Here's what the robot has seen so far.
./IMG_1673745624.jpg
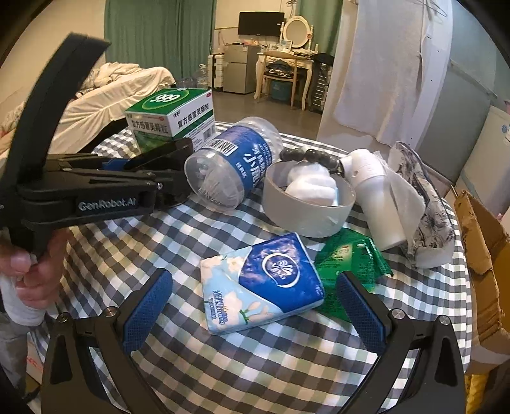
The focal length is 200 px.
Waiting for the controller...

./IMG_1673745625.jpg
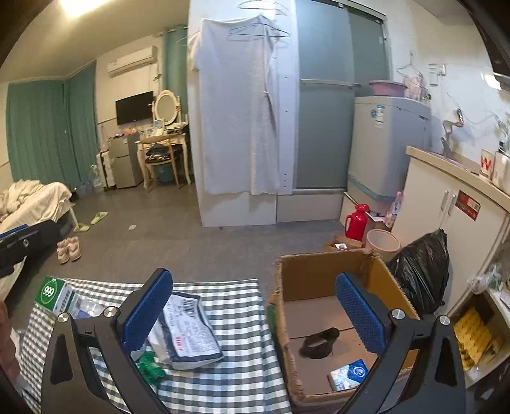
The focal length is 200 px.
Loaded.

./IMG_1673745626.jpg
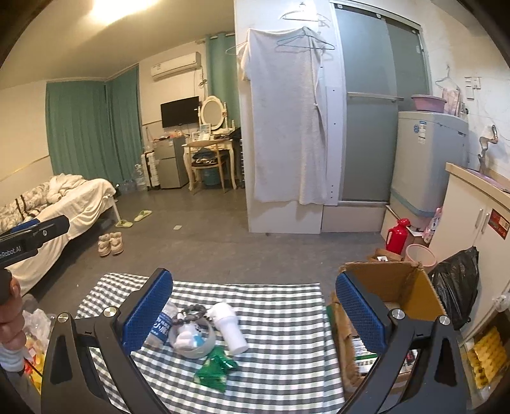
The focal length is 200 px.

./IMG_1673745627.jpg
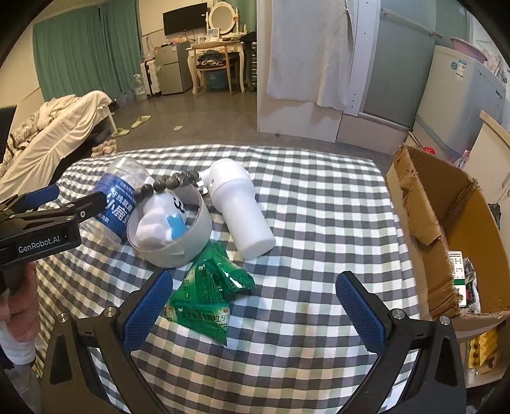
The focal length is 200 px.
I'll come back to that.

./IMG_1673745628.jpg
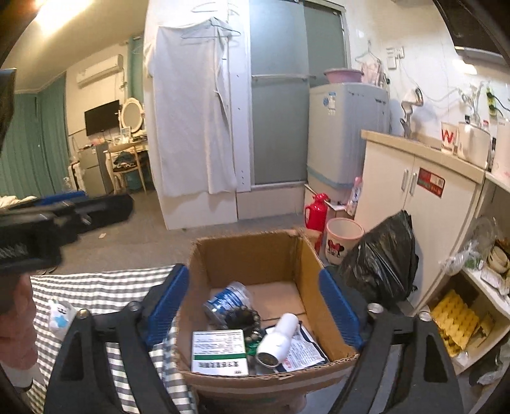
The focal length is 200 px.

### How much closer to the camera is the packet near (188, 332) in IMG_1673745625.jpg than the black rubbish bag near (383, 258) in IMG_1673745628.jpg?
49.9 centimeters

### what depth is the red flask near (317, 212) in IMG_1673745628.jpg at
~119.1 centimeters

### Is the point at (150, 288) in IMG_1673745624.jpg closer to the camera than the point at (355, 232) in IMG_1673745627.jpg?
yes

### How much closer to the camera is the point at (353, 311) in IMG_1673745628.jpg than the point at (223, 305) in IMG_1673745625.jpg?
23.0 centimeters

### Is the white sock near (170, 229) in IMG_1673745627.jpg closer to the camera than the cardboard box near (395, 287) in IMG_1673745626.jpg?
yes

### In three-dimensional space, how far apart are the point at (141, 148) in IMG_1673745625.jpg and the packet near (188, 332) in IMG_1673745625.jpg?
~263.0 centimeters

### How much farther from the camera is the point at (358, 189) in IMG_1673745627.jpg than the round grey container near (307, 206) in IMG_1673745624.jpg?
6.1 centimeters

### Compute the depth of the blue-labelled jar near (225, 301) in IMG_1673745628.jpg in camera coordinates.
~34.1 centimeters

